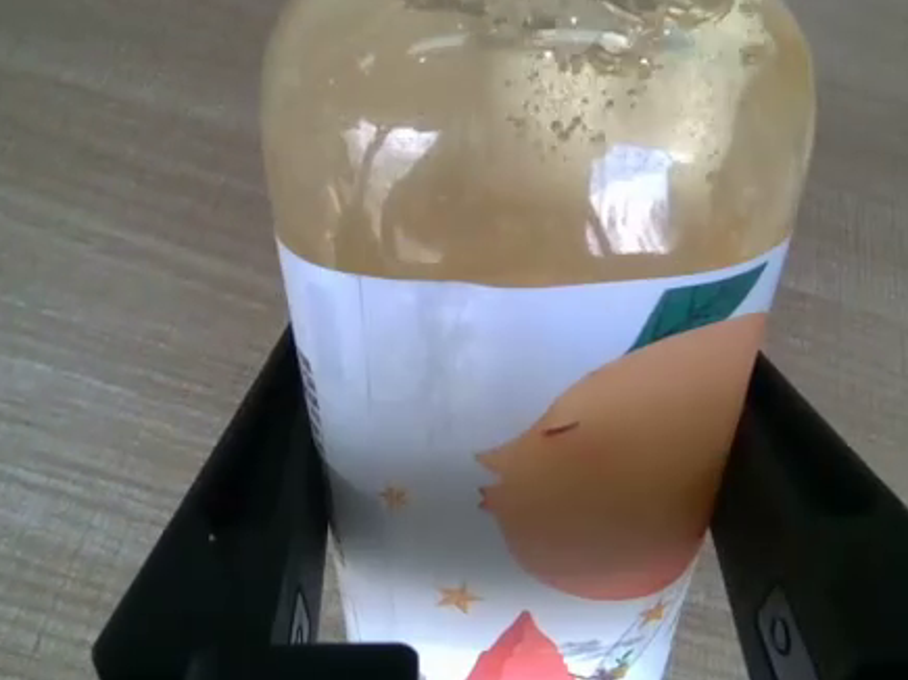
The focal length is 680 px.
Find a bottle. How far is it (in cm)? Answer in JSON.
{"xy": [537, 134], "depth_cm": 6.3}
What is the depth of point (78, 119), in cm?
20.9
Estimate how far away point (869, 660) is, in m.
0.062
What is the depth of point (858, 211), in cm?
23.3
